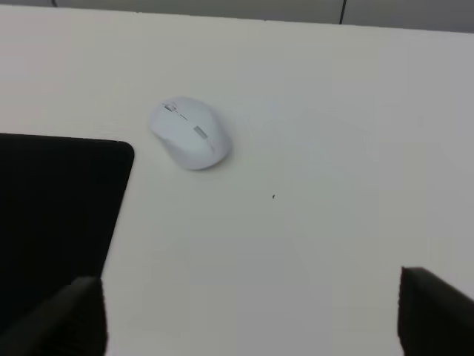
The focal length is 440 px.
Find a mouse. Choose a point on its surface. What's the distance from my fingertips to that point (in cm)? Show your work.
Where the fingertips would meet: pixel (253, 295), depth ≈ 12.0 cm
Mouse: pixel (191, 133), depth ≈ 43.6 cm
Ahead = object depth - fingertip depth = 43.6 - 12.0 = 31.6 cm
Right of the fingertips ≈ -4.8 cm
Down from the fingertips ≈ -7.7 cm
Distance = sqrt(ahead^2 + right^2 + down^2) = sqrt(31.6^2 + (-4.8)^2 + (-7.7)^2) = 32.9 cm
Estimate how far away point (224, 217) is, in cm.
42.1
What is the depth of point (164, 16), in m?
0.58
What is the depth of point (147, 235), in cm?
41.4
